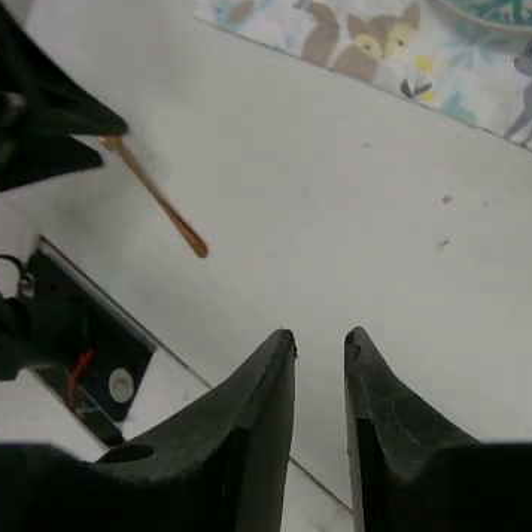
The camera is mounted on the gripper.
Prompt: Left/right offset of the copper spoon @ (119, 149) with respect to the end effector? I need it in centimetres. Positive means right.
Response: -19.1

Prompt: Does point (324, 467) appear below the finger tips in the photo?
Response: yes

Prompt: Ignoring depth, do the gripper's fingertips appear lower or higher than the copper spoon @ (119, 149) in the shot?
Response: lower

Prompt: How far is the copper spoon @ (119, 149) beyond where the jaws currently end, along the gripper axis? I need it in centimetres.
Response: 33.7

